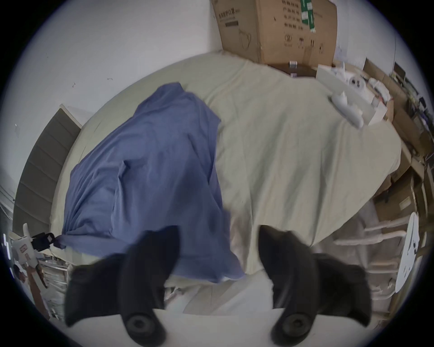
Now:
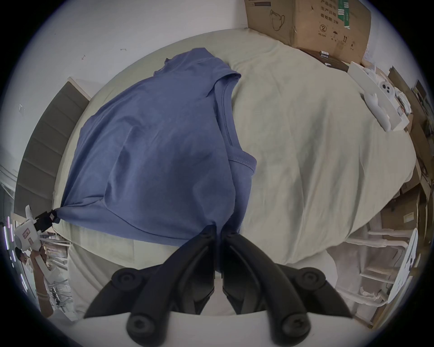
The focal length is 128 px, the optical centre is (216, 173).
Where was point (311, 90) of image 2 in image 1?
[271, 107]
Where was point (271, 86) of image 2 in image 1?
[230, 112]
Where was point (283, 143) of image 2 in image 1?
[235, 168]
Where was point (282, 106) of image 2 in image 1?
[238, 132]
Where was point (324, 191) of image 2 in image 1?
[277, 208]
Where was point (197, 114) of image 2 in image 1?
[164, 150]
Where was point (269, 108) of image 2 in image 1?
[226, 136]
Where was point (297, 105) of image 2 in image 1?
[253, 128]
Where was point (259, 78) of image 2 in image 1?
[220, 106]
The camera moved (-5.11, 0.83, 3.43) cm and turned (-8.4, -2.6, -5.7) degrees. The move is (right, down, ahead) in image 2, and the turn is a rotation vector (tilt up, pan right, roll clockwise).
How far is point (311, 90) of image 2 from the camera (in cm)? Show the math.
Same point in image 1: (271, 107)
Lens distortion: too large to triangulate
Depth: about 18.3 cm
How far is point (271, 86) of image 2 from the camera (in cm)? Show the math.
Same point in image 1: (230, 112)
Lens distortion: too large to triangulate
Depth: about 19.9 cm
